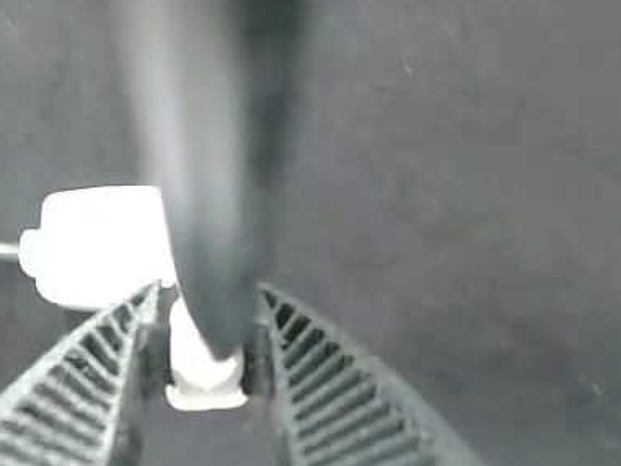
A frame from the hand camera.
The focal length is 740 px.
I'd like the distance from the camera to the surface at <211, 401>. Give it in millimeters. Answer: 124
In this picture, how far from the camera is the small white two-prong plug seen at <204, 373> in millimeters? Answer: 122
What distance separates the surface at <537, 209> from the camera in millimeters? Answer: 198
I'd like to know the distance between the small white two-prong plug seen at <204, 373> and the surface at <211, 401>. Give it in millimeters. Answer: 6
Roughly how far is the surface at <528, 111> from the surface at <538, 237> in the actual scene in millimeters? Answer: 34
